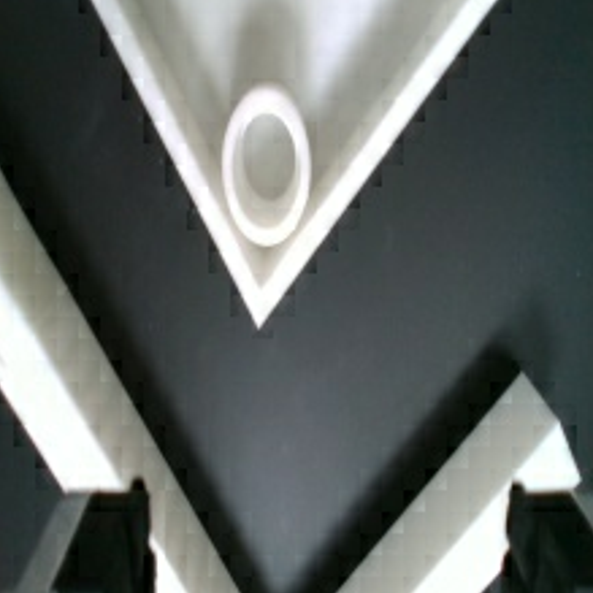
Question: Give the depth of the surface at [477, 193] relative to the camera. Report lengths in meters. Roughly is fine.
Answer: about 0.18 m

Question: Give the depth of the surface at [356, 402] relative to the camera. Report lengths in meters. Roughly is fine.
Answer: about 0.20 m

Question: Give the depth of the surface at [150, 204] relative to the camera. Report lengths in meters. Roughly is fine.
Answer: about 0.18 m

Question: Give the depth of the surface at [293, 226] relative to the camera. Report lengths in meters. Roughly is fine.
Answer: about 0.15 m

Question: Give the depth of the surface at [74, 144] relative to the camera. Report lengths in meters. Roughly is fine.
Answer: about 0.18 m

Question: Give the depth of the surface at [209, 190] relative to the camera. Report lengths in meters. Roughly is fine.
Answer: about 0.15 m

